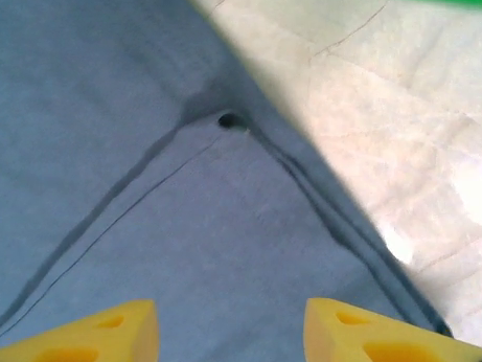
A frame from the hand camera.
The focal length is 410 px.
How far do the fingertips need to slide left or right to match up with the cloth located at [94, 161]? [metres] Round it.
I'd say 0.05 m left.
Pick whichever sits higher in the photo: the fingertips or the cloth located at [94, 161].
In the photo, the cloth located at [94, 161] appears higher than the fingertips.
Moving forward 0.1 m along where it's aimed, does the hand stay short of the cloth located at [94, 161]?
no
